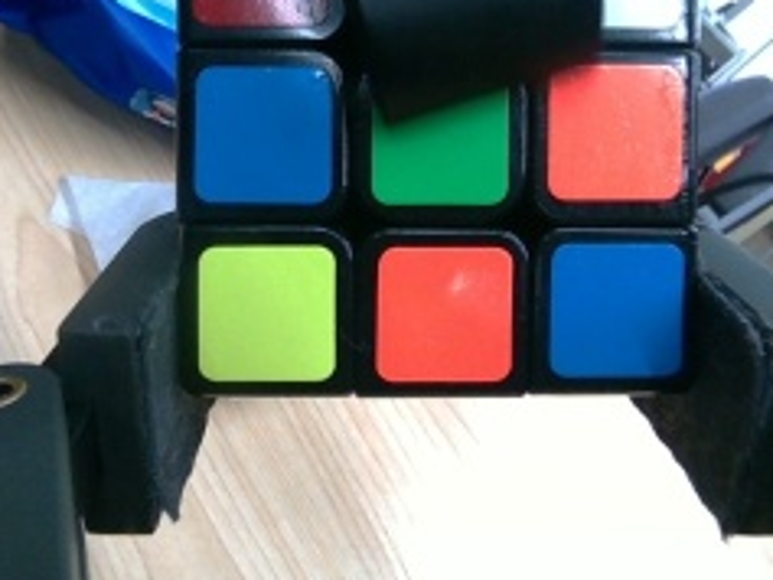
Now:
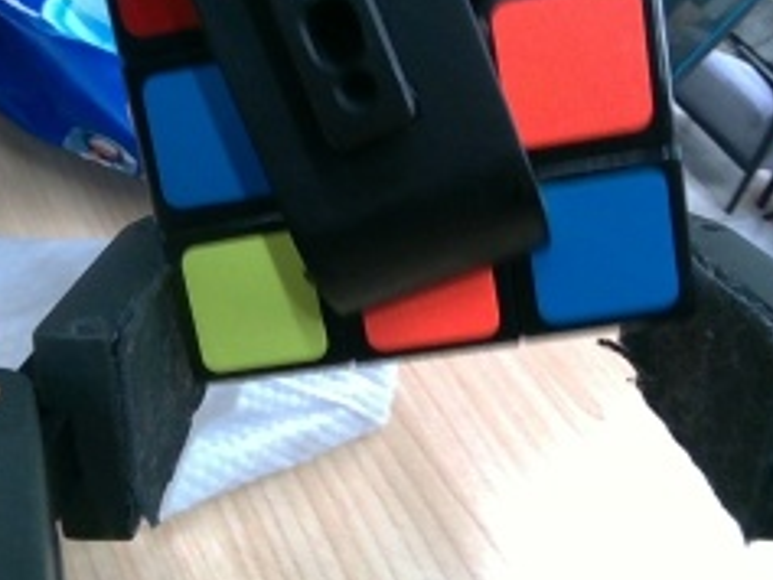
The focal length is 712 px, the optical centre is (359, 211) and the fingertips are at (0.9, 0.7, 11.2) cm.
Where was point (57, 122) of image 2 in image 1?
[126, 84]
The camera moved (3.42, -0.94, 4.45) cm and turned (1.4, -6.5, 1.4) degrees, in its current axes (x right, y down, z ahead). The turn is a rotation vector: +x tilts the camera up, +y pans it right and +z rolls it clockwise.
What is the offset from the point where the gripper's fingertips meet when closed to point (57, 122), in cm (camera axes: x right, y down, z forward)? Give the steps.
Same point in image 1: (126, 84)
Lens distortion: small
Corrected for the turn = (126, 84) rotated by (-1.4, 6.5, -1.4) degrees = (211, 110)
Disparity in x = 211 - 57 = 154 px
Pixels from centre = 211 - 359 = -148 px
Depth = (focal length * move right - pixels from centre * move ahead) / disparity = (712 * 3.42 - (-148) * 4.45) / 154 = (2435.04 - (-658.6)) / 154 = 3093.64 / 154 = 20.1 cm
Right of the camera = (x - centre x) * depth / focal length = (57 - 359) * 20.1 / 712 = -8.5 cm
Down from the camera = (y - centre y) * depth / focal length = (122 - 211) * 20.1 / 712 = -2.5 cm
Offset = (right, down, depth) - fingertips = (-8.5, -2.5, 20.1) - (0.9, 0.7, 11.2) = (-9.4, -3.2, 8.9) cm
Between the fingers? no
